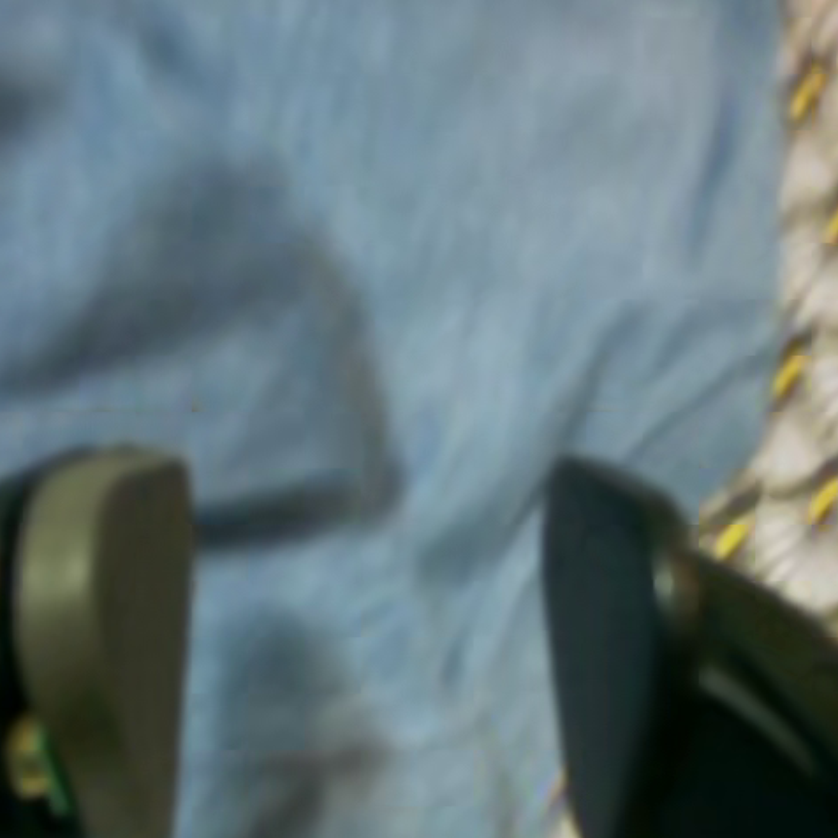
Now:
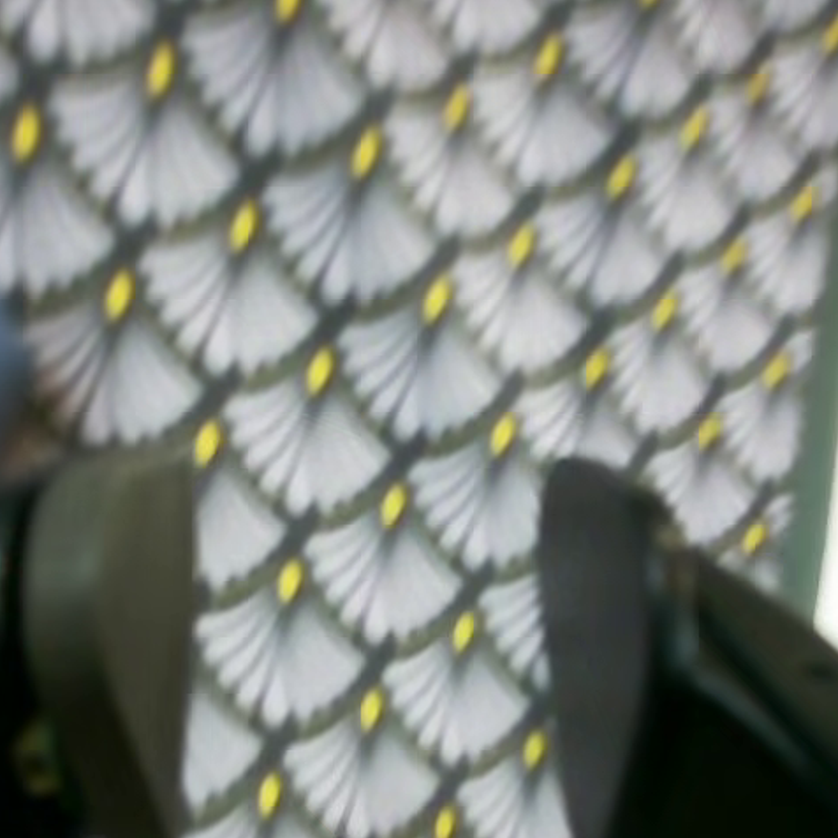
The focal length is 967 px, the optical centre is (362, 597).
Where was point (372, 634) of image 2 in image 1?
out of view
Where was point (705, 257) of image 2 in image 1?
out of view
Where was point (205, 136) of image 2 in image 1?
out of view
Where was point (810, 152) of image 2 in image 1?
out of view
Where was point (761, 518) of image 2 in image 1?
out of view
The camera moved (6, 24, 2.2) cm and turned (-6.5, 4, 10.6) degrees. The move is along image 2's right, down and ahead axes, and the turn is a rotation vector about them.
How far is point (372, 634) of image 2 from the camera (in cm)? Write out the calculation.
Same point in image 1: out of view, so can't triangulate
Depth: about 19.0 cm
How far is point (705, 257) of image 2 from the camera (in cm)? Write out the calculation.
Same point in image 1: out of view, so can't triangulate
Depth: about 21.4 cm
